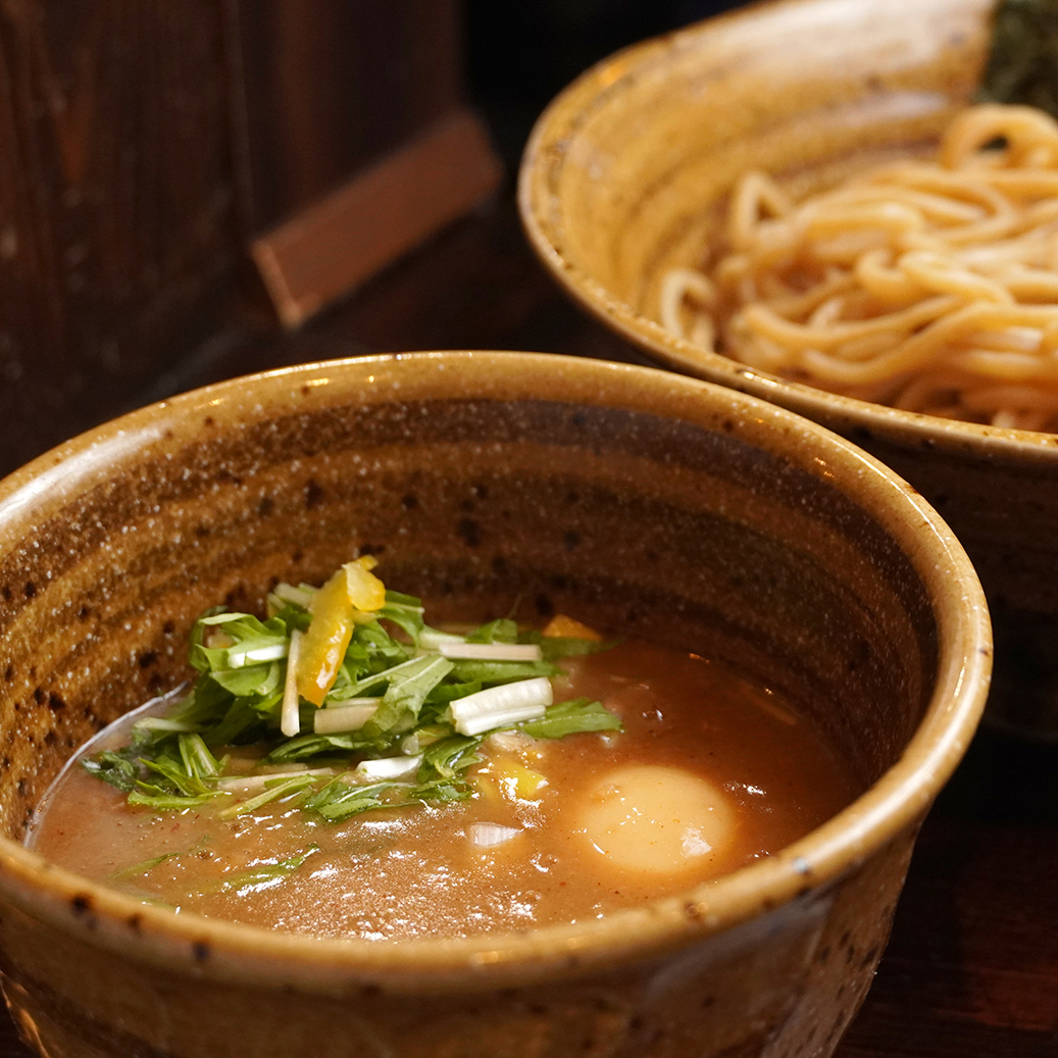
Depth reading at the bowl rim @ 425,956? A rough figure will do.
26 cm
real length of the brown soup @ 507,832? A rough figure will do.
12 cm
